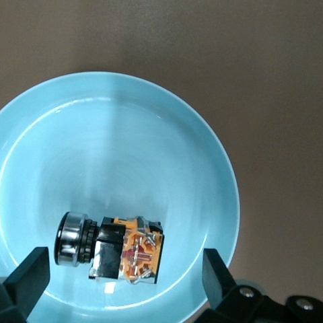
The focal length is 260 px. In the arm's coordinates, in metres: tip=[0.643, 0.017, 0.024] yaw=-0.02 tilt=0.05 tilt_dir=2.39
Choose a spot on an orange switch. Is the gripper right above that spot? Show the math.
Orange switch: pixel (116, 249)
Spot straight below the gripper: (125, 263)
Offset right in the picture ~ -0.005 m
Offset up in the picture ~ 0.010 m
Picture right, in the arm's axes = (cos(yaw), sin(yaw)) = (cos(-0.02), sin(-0.02)) = (1.000, -0.020)
Picture up, in the arm's axes = (-sin(yaw), cos(yaw)) = (0.020, 1.000)
Move = offset right * picture right + offset up * picture up = -0.005 * (1.000, -0.020) + 0.010 * (0.020, 1.000) = (-0.005, 0.010) m
New position = tip + move = (0.643, 0.017) + (-0.005, 0.010) = (0.638, 0.027) m
Length of the move = sqrt((-0.005)**2 + 0.010**2) = 0.011 m
Lined up (within 0.02 m)? 0.011 < 0.02, so yes
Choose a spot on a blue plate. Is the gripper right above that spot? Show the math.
Blue plate: pixel (25, 168)
Spot straight below the gripper: (125, 263)
Offset right in the picture ~ -0.072 m
Offset up in the picture ~ 0.060 m
Picture right, in the arm's axes = (cos(yaw), sin(yaw)) = (cos(-0.02), sin(-0.02)) = (1.000, -0.020)
Picture up, in the arm's axes = (-sin(yaw), cos(yaw)) = (0.020, 1.000)
Move = offset right * picture right + offset up * picture up = -0.072 * (1.000, -0.020) + 0.060 * (0.020, 1.000) = (-0.071, 0.061) m
New position = tip + move = (0.643, 0.017) + (-0.071, 0.061) = (0.572, 0.078) m
Length of the move = sqrt((-0.071)**2 + 0.061**2) = 0.094 m
Lined up (within 0.02 m)? 0.094 >= 0.02, so no
